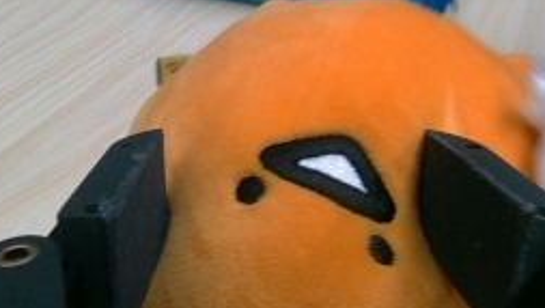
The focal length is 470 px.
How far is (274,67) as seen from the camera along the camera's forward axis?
9.7 centimetres

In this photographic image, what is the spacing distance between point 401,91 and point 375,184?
20 millimetres

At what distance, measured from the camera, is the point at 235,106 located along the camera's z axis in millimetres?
94

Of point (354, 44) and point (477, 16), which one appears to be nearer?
point (354, 44)

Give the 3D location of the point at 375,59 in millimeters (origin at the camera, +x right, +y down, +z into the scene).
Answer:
(21, -20, 98)

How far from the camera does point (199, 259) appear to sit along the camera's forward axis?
87 millimetres

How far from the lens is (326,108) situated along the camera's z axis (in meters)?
0.093

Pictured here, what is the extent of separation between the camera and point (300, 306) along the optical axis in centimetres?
8.3

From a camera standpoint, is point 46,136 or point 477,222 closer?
point 477,222

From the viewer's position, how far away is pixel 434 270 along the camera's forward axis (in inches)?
3.46

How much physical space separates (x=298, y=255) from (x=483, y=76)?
0.055m

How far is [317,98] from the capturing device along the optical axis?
0.093 m

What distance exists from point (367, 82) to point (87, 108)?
165 millimetres

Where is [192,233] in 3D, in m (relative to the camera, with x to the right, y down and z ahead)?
(-0.015, 0.015, 0.089)

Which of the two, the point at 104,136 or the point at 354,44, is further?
the point at 104,136

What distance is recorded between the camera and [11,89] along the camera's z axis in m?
0.222

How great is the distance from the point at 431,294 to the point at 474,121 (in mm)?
35

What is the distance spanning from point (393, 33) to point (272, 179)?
0.043 m

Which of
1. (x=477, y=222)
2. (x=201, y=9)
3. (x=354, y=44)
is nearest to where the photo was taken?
(x=477, y=222)

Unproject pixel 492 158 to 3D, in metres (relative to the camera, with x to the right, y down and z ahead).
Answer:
(0.037, 0.001, 0.081)

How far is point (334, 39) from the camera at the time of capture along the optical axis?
0.330ft

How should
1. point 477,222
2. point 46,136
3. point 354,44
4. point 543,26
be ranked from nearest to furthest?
point 477,222, point 354,44, point 46,136, point 543,26

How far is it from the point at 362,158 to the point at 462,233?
0.022m
